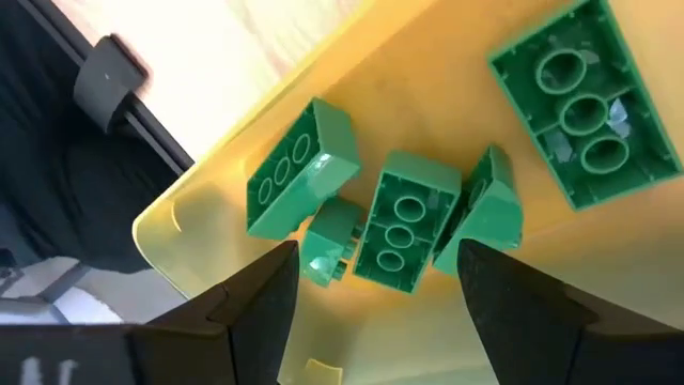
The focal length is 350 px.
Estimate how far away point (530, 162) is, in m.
0.14
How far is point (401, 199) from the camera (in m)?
0.14
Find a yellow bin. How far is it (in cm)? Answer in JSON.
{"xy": [398, 68], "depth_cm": 14.1}
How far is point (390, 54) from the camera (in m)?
0.14
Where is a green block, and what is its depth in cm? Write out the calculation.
Position in the image: (566, 73)
Edge pixels: (544, 25), (622, 195)
Size in pixels = sqrt((622 - 544)**2 + (195 - 25)**2) = 187 px
Actual size ~ 5.9 cm
Distance from the camera = focal length * actual size / size in pixels = 350 * 5.9 / 187 = 11.0 cm
